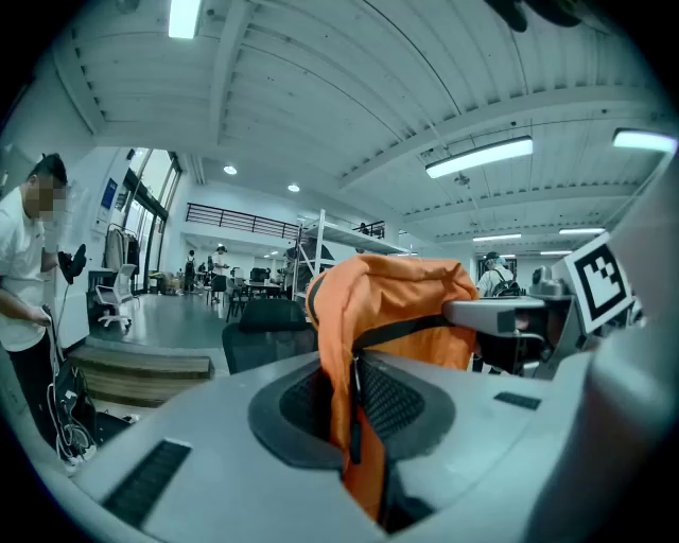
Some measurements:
> What's the distance to the spot at [389, 175] from the camera position? I need it in m.
2.07
> What's the distance to the spot at [424, 177] from the camera position? I need it in m.
1.97
> What's the distance to the spot at [222, 157] from the camera position? I need it in m.
1.42
> What's the distance to the spot at [380, 185] from the camera position? I need it in m.
2.32
> What's the distance to the spot at [372, 129] from the camera position? I need it in m.
1.33
> What's the distance to the spot at [415, 186] from the camera position? I need it in m.
2.22
> Please tell me the depth of the spot at [352, 127] as seen from the camera. I need it in m.
1.33
